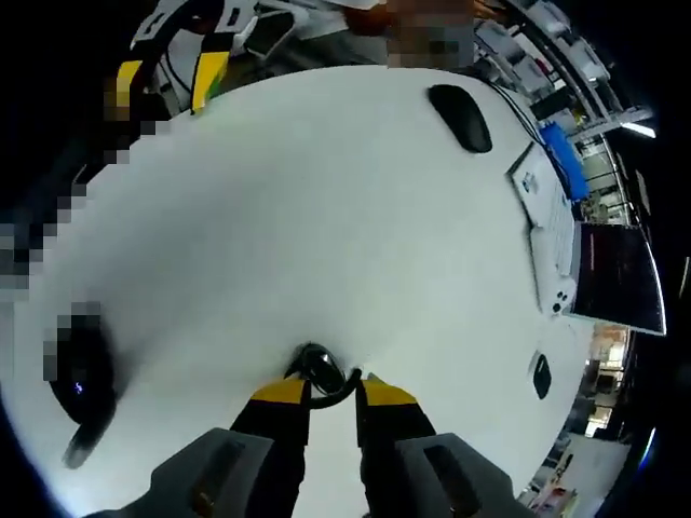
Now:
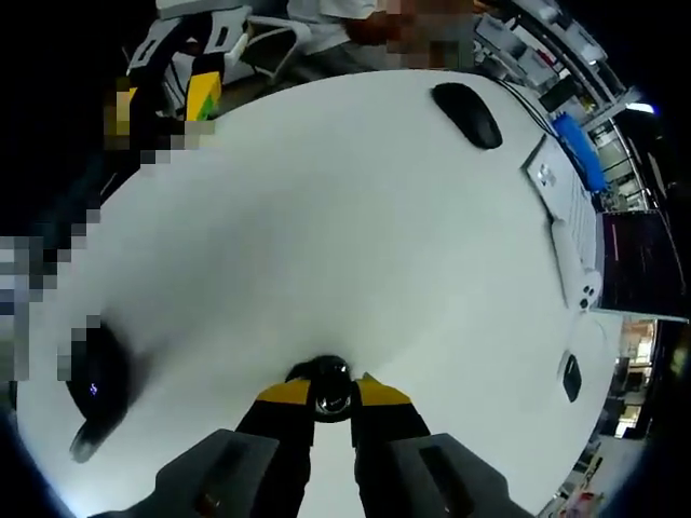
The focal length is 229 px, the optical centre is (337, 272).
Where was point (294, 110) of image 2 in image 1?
[290, 98]
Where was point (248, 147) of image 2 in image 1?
[241, 133]
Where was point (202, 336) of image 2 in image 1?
[189, 332]
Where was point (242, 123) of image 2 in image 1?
[235, 107]
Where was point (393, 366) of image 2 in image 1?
[378, 361]
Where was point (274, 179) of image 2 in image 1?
[267, 169]
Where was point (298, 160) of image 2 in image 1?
[292, 150]
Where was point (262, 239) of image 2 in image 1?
[253, 231]
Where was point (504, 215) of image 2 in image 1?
[487, 218]
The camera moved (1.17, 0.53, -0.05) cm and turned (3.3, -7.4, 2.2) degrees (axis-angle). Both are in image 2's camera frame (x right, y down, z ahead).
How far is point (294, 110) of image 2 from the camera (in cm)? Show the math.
In image 1: (290, 98)
Lens distortion: too large to triangulate
Depth by eye ≈ 14.7 cm
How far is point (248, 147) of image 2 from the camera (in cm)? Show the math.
In image 1: (241, 133)
Lens distortion: too large to triangulate
Depth by eye ≈ 13.5 cm
